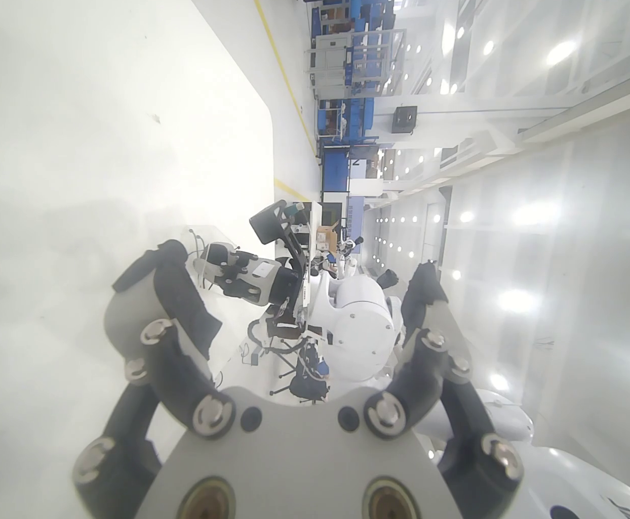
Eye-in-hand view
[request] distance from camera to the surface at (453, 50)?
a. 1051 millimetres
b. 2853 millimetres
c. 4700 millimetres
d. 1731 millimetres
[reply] c.
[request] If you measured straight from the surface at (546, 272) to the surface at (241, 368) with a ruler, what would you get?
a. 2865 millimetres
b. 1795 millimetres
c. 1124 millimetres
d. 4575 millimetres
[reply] d.
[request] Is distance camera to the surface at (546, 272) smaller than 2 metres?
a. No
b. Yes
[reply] a.
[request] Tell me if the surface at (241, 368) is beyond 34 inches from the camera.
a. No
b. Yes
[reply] b.
